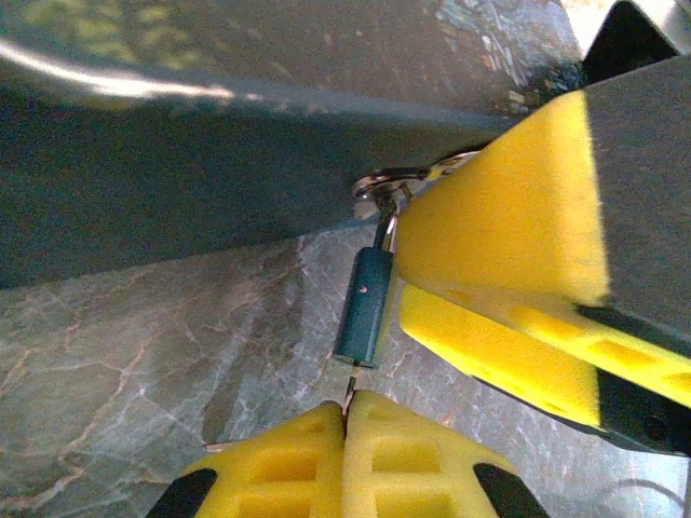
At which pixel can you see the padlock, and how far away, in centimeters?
[363,307], 9.0 centimeters

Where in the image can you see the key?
(349, 393)

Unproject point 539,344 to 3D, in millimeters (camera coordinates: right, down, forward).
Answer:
(58, 25, 123)

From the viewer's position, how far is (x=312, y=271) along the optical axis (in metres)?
0.137

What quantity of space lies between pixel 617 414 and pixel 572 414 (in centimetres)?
1.1

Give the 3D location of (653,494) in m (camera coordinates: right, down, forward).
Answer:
(0.210, 0.157, 0.283)

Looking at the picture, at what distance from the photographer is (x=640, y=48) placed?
0.126 metres

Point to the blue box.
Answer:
(162, 173)

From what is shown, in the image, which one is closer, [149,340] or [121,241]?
[121,241]

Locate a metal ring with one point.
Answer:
(387,181)

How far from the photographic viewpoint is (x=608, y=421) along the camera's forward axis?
0.375 ft

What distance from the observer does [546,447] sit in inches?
8.10

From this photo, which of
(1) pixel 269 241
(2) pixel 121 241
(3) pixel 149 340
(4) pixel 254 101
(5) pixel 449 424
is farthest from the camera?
(5) pixel 449 424

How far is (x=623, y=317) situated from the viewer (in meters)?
0.053

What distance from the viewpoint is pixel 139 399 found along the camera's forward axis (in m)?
0.093

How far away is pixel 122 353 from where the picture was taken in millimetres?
93

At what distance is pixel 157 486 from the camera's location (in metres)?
0.091

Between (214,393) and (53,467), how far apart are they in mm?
35

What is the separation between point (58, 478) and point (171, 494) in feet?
0.125

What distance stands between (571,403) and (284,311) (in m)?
0.085

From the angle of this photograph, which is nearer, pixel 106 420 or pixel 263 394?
pixel 106 420
